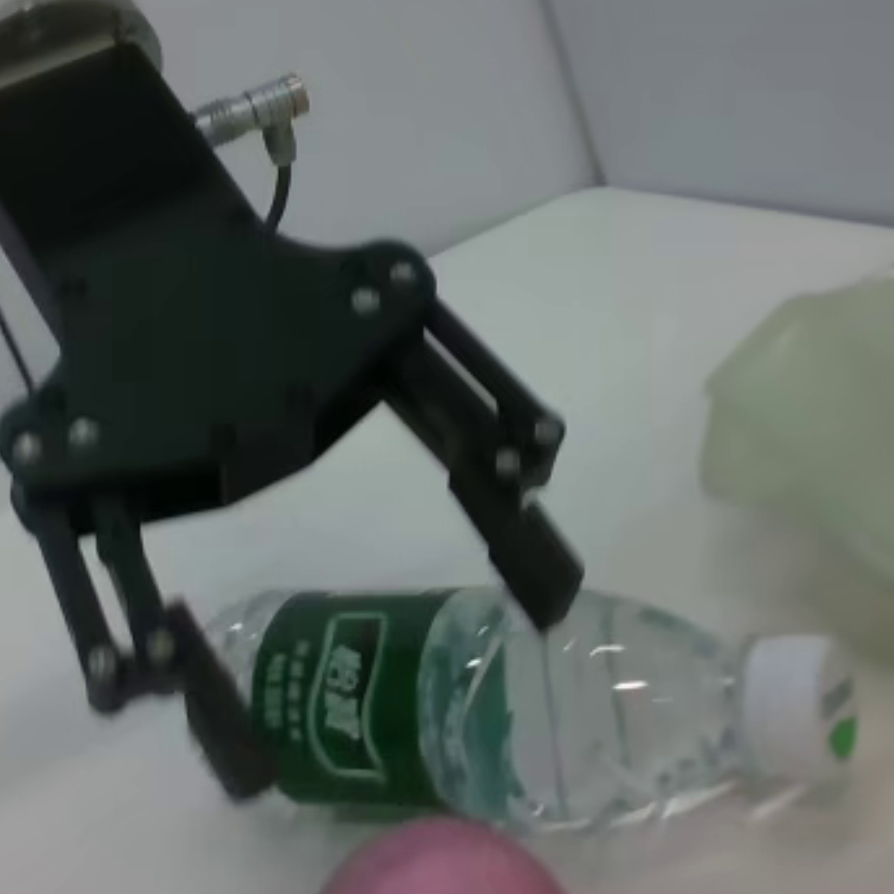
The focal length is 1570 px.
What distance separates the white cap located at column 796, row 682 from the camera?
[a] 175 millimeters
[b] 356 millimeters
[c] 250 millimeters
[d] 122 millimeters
b
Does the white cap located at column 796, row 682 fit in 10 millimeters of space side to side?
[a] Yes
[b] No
b
